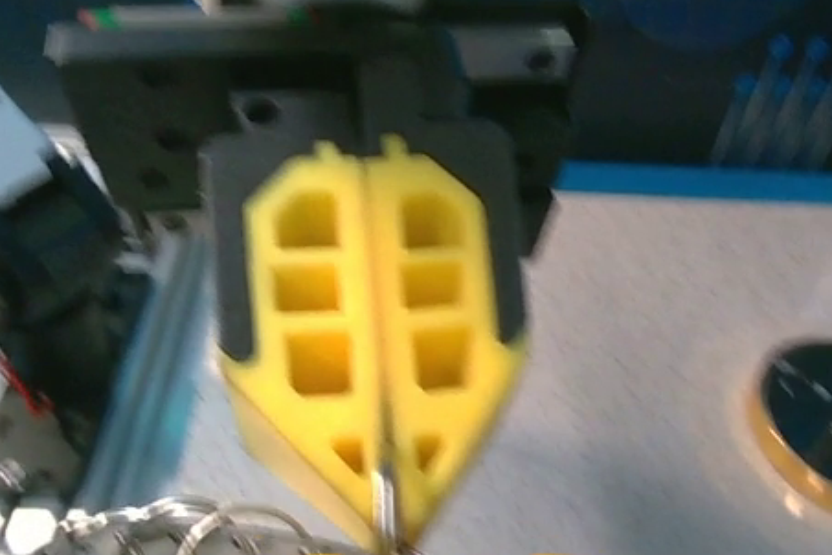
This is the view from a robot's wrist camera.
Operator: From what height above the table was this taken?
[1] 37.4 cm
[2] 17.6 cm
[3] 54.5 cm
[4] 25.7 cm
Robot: [1] 37.4 cm
